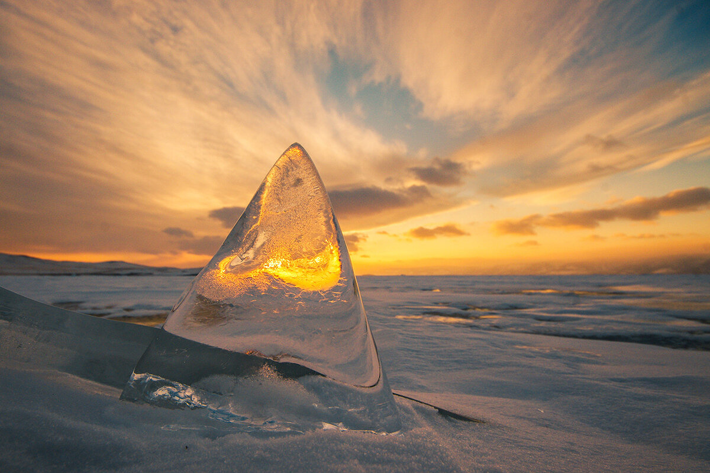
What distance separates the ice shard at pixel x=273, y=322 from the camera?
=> Looking through the camera, the ice shard at pixel x=273, y=322 is about 26.4 inches away.
